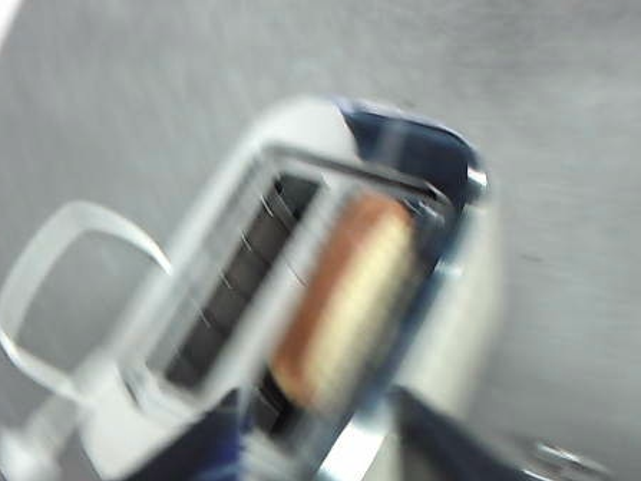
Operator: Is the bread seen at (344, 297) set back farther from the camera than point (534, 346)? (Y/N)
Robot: N
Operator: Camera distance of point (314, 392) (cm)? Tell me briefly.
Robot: Along the camera's viewing axis, point (314, 392) is 30.9 centimeters out.
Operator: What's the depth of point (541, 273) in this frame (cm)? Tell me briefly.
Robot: The depth at point (541, 273) is 48.8 centimeters.
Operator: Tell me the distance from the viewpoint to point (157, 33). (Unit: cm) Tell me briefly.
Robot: The camera's distance to point (157, 33) comes out to 72.8 centimeters.
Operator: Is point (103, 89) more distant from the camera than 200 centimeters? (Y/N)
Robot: N
